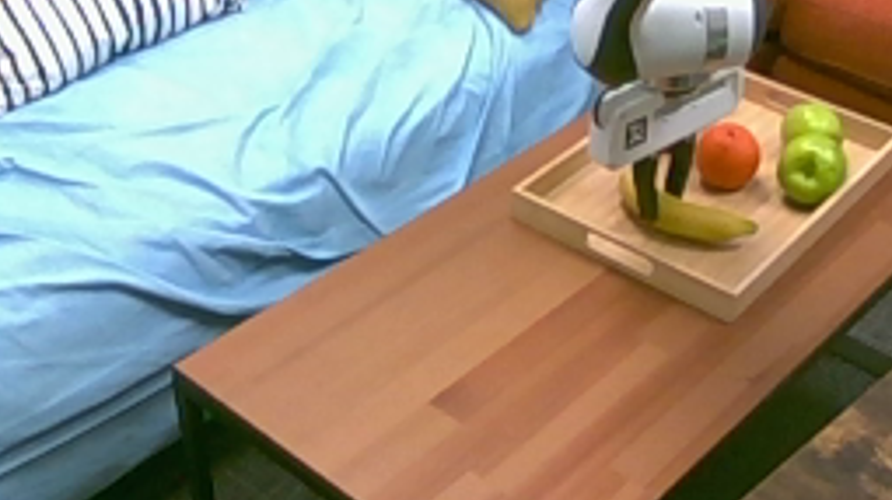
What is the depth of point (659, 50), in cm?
125.8
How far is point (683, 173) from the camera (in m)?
1.507
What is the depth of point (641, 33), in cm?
123.6
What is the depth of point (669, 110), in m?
1.439
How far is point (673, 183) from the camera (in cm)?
151.9
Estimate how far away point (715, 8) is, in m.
1.264
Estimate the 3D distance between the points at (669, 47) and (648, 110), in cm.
16.1
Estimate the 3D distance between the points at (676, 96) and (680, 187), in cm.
13.4
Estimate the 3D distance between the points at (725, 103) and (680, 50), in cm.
24.5
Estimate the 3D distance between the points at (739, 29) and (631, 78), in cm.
11.0
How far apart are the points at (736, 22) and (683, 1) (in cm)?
5.3
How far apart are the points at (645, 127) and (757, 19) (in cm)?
19.2
